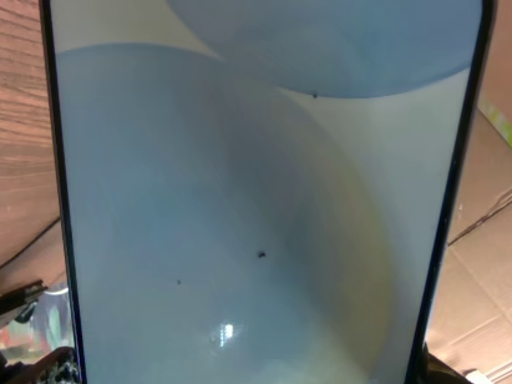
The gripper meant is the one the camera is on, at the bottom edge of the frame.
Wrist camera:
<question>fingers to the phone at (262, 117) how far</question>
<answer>2.3 inches</answer>
